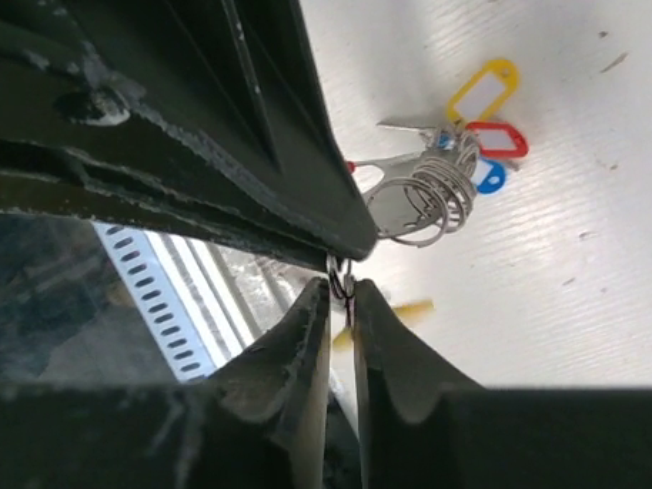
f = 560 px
Which way do we move the red tag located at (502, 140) to line it up with the gripper, right or left in the photo?
Left
If the robot moves its gripper to the left, does the gripper head toward the yellow-tagged key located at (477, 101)? Write 1 for yes and 0 for no.
0
